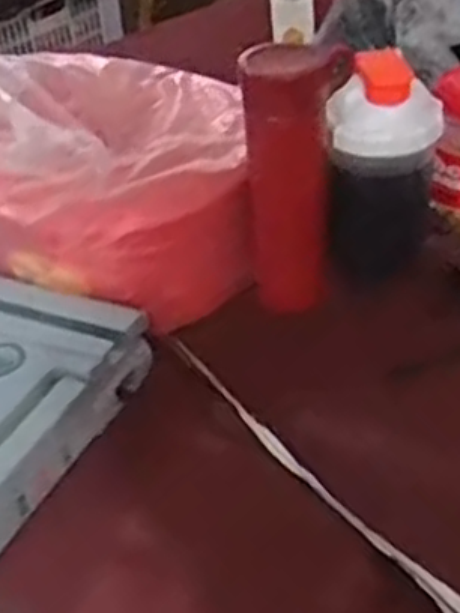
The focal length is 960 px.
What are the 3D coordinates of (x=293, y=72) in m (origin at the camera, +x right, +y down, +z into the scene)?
(0.049, -0.179, 0.724)

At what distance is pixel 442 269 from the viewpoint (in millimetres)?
830

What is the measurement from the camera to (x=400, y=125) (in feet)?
2.50

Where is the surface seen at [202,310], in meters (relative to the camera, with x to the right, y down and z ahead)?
(-0.024, 0.003, 0.833)

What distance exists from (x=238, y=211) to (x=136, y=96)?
0.17m

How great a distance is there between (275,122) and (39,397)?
279mm

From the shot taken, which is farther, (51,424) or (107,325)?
(107,325)

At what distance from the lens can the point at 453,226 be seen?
91.9 cm

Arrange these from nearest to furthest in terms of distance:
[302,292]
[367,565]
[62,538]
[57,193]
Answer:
[367,565] < [62,538] < [57,193] < [302,292]

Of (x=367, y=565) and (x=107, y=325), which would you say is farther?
(x=107, y=325)

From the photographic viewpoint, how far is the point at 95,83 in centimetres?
86.0

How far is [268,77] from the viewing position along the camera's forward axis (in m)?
0.72

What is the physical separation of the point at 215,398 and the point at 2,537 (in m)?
0.19

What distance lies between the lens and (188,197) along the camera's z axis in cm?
78.1

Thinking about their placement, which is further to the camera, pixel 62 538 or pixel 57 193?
pixel 57 193

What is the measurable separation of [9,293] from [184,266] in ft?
0.48

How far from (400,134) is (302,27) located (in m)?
0.61

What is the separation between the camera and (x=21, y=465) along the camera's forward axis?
0.64 metres

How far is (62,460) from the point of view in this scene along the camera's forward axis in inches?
26.82

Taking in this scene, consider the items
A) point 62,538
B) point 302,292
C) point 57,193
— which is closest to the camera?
point 62,538

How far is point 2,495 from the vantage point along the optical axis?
0.63 metres

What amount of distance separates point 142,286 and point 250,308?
0.10 m

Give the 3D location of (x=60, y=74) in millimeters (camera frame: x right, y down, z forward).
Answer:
(-149, -205, 833)
